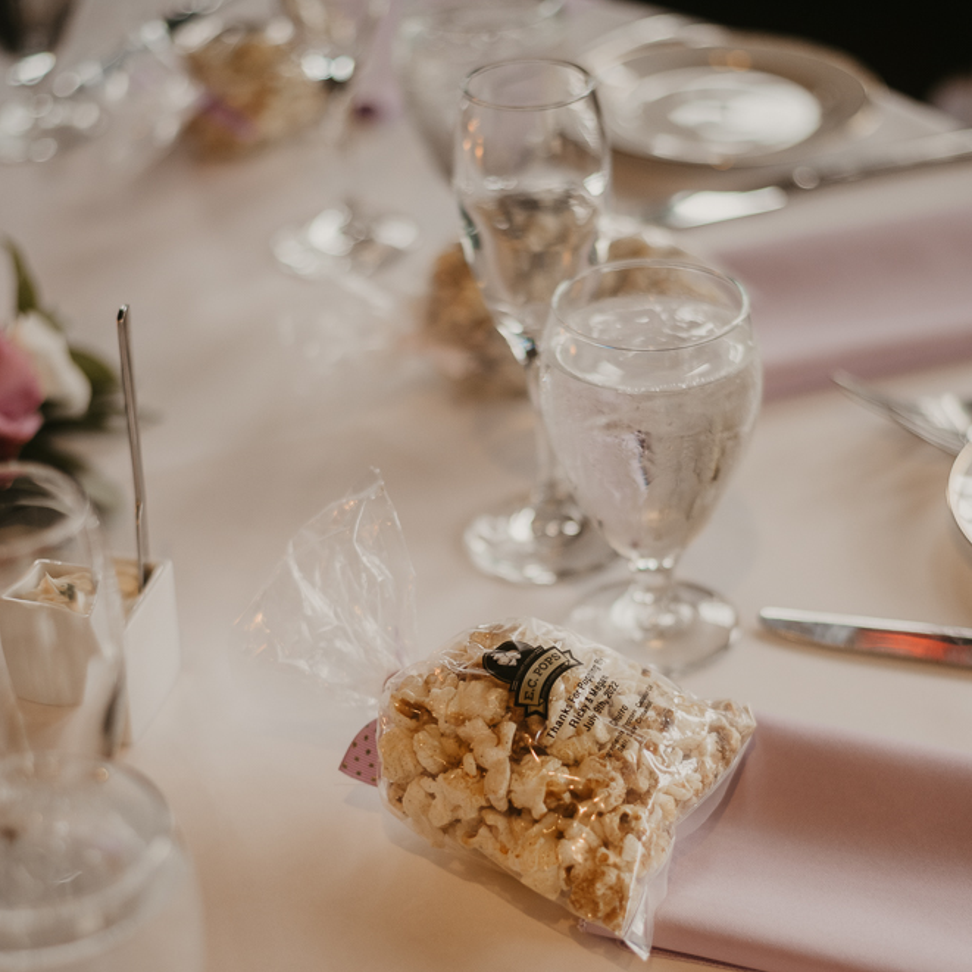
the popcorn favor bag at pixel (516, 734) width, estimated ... 8.3 cm
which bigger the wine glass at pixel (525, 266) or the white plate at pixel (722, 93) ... The wine glass
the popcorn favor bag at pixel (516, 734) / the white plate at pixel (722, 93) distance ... 58.1 cm
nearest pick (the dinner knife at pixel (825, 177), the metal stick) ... The metal stick
